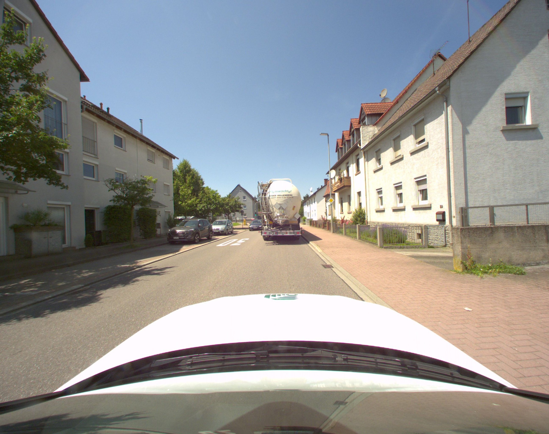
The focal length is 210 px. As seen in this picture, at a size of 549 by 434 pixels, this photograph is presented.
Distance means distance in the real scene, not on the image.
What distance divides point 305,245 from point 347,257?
3929mm

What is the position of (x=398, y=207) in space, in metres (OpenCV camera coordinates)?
(7.28, -0.46, 12.46)

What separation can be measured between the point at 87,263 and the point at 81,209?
17.8ft

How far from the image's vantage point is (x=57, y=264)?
730 cm

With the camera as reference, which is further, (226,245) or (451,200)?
(226,245)

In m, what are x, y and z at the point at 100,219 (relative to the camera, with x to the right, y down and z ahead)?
(-11.59, 0.22, 13.42)

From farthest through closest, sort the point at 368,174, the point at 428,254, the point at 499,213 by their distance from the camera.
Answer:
the point at 368,174 → the point at 499,213 → the point at 428,254

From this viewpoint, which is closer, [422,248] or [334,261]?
[334,261]

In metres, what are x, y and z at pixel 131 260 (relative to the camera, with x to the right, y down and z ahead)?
(-6.04, 1.81, 8.44)

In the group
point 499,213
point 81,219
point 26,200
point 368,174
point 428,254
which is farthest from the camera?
point 368,174

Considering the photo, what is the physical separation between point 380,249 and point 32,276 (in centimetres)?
1178

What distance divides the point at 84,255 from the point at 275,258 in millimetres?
8506

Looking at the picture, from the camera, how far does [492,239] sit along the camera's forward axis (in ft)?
16.1

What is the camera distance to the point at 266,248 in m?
10.4

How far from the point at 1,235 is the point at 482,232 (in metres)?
16.4

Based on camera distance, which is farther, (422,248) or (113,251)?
(113,251)

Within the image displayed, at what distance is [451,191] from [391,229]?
9.44 ft

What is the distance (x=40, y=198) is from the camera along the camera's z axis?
958cm

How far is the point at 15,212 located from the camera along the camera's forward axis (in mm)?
8665

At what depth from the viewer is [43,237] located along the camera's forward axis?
354 inches

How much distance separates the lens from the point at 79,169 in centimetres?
1146

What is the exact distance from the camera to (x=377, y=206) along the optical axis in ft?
50.6

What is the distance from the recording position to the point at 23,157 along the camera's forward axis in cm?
587
